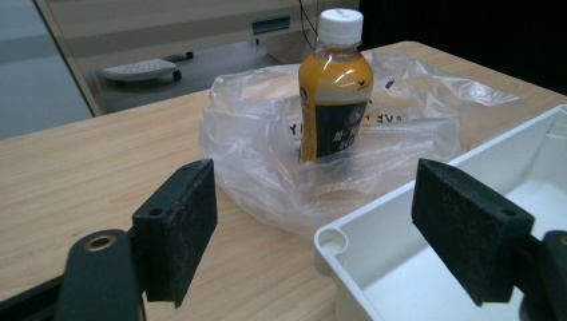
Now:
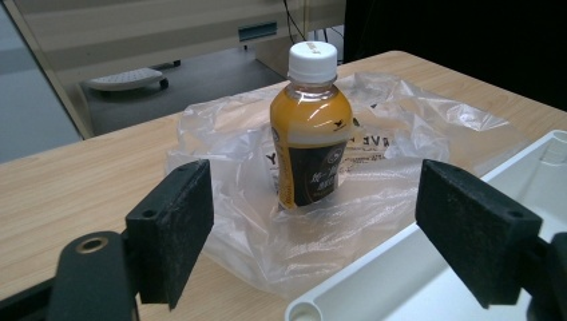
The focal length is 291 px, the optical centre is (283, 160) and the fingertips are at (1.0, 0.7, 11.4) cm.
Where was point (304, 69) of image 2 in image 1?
[334, 31]
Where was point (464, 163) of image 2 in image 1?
[473, 138]
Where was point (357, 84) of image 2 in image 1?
[374, 63]
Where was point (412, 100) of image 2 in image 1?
[426, 80]
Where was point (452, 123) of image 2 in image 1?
[464, 100]
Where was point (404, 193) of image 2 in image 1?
[420, 145]
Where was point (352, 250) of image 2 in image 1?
[373, 190]
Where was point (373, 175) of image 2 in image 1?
[392, 129]
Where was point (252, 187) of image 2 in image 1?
[278, 146]
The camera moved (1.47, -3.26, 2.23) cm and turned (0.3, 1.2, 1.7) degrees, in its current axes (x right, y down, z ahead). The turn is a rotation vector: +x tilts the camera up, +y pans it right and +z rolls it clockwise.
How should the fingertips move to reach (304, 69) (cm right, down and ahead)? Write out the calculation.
Match in image 1: (334, 31)
Lens distortion: small
Corrected for the turn = (334, 31) rotated by (-0.3, -1.2, -1.7) degrees = (324, 32)
Disparity in y = 32 - 69 = -37 px
Pixels from centre = 32 - 160 = -128 px
Depth = (focal length * move down - pixels from centre * move ahead) / disparity = (291 * (-3.26) - (-128) * 2.23) / (-37) = (-948.66 - (-285.44)) / (-37) = -663.22 / (-37) = 17.9 cm
Right of the camera = (x - centre x) * depth / focal length = (304 - 283) * 17.9 / 291 = 1.3 cm
Down from the camera = (y - centre y) * depth / focal length = (69 - 160) * 17.9 / 291 = -5.6 cm
Offset = (right, down, depth) - fingertips = (1.3, -5.6, 17.9) - (1.0, 0.7, 11.4) = (0.3, -6.3, 6.5) cm
Between the fingers? no
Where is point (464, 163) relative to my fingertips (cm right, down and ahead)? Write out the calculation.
Match in image 1: (473, 138)
Lens distortion: small
Corrected for the turn = (473, 138) rotated by (-0.3, -1.2, -1.7) degrees = (464, 134)
Disparity in y = 134 - 163 = -29 px
Pixels from centre = 134 - 160 = -26 px
Depth = (focal length * move down - pixels from centre * move ahead) / disparity = (291 * (-3.26) - (-26) * 2.23) / (-29) = (-948.66 - (-57.98)) / (-29) = -890.68 / (-29) = 30.7 cm
Right of the camera = (x - centre x) * depth / focal length = (464 - 283) * 30.7 / 291 = 19.1 cm
Down from the camera = (y - centre y) * depth / focal length = (163 - 160) * 30.7 / 291 = 0.3 cm
Offset = (right, down, depth) - fingertips = (19.1, 0.3, 30.7) - (1.0, 0.7, 11.4) = (18.1, -0.4, 19.3) cm
Between the fingers? no
